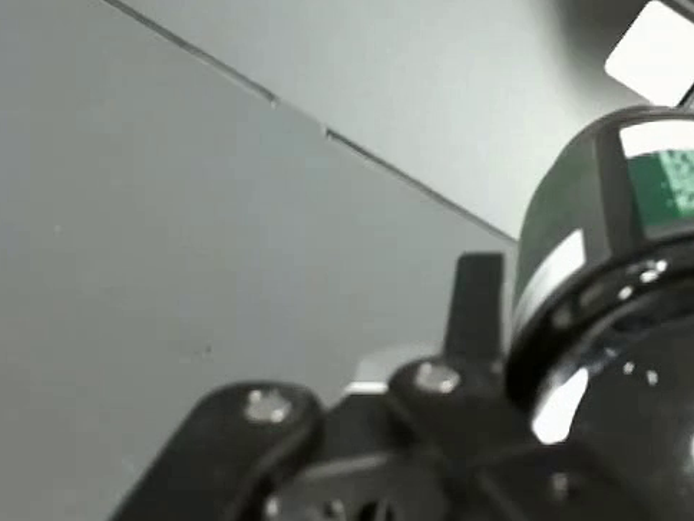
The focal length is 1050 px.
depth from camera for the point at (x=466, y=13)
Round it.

31 centimetres

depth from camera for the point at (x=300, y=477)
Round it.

11 centimetres

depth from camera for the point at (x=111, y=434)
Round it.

53 centimetres

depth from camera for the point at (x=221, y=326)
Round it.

48 centimetres

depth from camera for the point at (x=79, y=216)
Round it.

47 centimetres

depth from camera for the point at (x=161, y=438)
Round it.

52 centimetres

